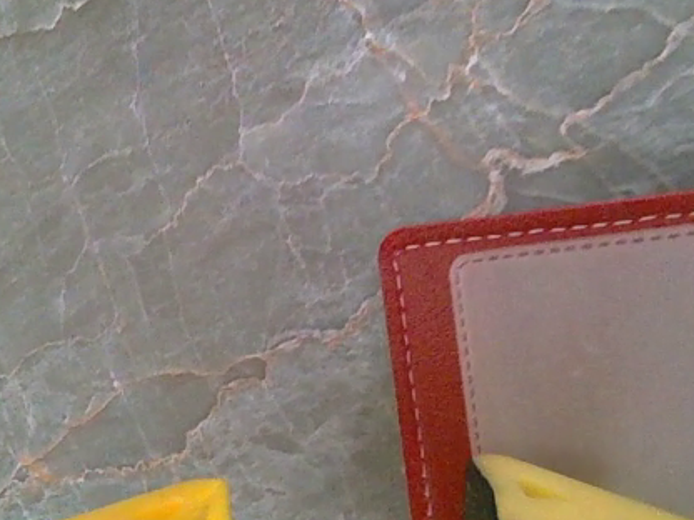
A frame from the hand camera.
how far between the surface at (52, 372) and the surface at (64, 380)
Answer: around 4 mm
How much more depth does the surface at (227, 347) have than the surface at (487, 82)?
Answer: around 25 mm
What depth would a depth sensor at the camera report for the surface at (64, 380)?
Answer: around 143 mm
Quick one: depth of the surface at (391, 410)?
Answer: around 111 mm
